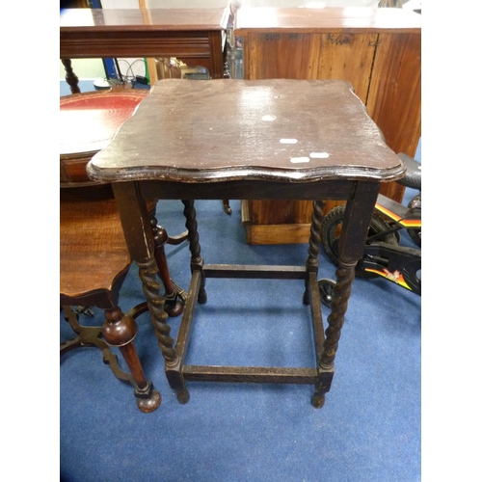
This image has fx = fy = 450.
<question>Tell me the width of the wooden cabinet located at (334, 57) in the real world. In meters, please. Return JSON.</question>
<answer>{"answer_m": 0.823}</answer>
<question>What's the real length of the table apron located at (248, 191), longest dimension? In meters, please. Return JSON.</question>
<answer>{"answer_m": 0.443}</answer>
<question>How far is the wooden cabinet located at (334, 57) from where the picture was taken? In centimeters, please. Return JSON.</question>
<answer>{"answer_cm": 146.0}</answer>
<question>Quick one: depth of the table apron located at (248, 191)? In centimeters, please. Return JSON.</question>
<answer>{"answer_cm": 87.9}</answer>
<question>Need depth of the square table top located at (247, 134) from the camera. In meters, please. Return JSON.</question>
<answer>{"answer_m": 0.900}</answer>
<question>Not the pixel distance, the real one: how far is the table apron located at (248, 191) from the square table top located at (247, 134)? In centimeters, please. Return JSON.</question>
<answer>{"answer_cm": 11.9}</answer>
